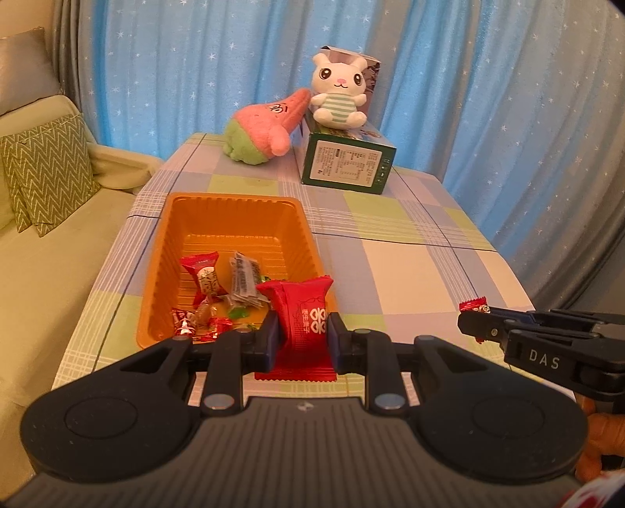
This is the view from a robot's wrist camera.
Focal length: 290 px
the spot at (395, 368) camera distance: 75 mm.
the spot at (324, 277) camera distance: 167 mm.
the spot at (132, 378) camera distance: 62 mm.
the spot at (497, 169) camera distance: 852 mm.
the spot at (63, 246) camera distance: 756 mm.
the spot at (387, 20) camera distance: 619 mm.
